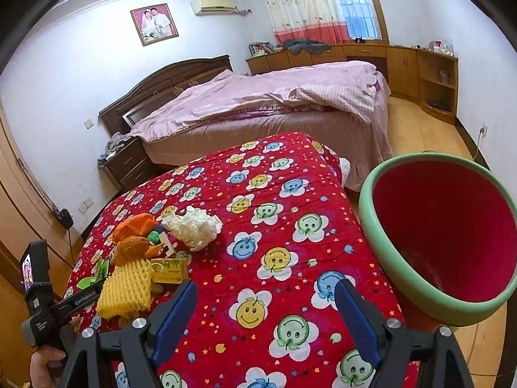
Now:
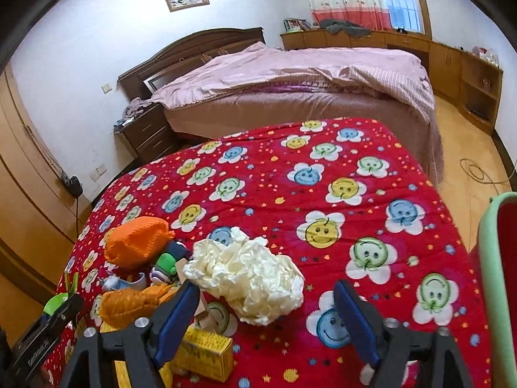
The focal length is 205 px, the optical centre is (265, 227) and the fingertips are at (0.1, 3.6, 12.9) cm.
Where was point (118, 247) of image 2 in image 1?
[122, 231]
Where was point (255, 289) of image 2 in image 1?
[194, 227]
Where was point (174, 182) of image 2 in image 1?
[157, 195]
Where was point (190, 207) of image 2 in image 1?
[167, 207]
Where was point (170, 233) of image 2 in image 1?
[155, 221]
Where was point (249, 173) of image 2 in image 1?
[203, 182]
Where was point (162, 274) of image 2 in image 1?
[151, 242]
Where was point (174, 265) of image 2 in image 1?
[158, 236]
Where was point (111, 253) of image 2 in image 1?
[117, 237]
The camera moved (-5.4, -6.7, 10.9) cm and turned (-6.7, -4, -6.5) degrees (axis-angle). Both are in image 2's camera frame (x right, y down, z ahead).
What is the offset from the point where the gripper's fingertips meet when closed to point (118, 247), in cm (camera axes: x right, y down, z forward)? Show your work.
In image 1: (122, 231)
Lens distortion: too large to triangulate
Depth by eye ≈ 15.8 cm
Right of the camera ≈ -14.1 cm
Down from the camera ≈ 1.9 cm
From the fingertips = (right, down, depth) − fingertips = (-14.1, 1.9, 15.8) − (0.1, 3.6, 12.9) = (-14.2, -1.7, 2.9) cm
Between the fingers? no
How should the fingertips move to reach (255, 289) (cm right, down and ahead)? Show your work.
In image 1: (194, 227)
Lens distortion: small
With the camera's turn undone = (194, 227) rotated by (6.7, 4, 6.5) degrees = (211, 196)
Disparity in y = 196 − 289 = -93 px
Pixels from centre = 196 − 227 = -31 px
Depth = (focal length × move down − pixels from centre × move ahead) ÷ disparity = (205 × (-6.7) − (-31) × 10.9) ÷ (-93) = (-1373.5 − (-337.9)) ÷ (-93) = -1035.6 ÷ (-93) = 11.1 cm
Right of the camera ≈ -0.6 cm
Down from the camera ≈ 3.5 cm
From the fingertips = (right, down, depth) − fingertips = (-0.6, 3.5, 11.1) − (0.1, 3.6, 12.9) = (-0.7, -0.1, -1.8) cm
Between the fingers? yes
